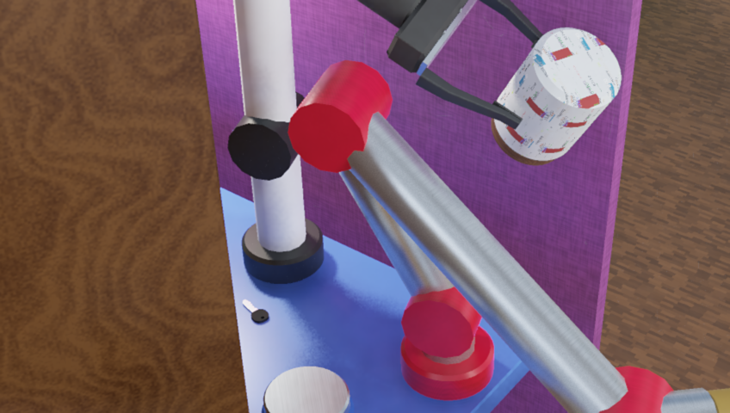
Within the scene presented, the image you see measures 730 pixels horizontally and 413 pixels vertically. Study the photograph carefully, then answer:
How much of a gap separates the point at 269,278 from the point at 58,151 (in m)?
0.58

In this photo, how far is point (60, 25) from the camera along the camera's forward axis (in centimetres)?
71.2

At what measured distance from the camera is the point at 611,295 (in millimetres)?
2438

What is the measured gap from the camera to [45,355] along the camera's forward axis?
33.16 inches

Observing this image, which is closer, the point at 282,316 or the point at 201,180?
the point at 201,180

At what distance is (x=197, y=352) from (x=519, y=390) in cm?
66.3

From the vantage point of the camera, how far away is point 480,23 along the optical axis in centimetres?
121.4

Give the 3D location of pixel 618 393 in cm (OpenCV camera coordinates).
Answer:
(21.2, 15.6, 96.3)

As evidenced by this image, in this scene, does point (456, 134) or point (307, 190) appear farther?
point (307, 190)

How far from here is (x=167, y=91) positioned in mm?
770

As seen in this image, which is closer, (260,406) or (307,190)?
(260,406)

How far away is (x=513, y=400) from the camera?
58.61 inches

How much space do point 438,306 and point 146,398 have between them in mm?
314

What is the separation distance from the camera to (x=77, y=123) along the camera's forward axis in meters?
0.75

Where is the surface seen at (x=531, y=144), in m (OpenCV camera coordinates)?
(0.162, -0.060, 1.119)

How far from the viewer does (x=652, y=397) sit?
0.97 m

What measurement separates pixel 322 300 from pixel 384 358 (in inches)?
4.61
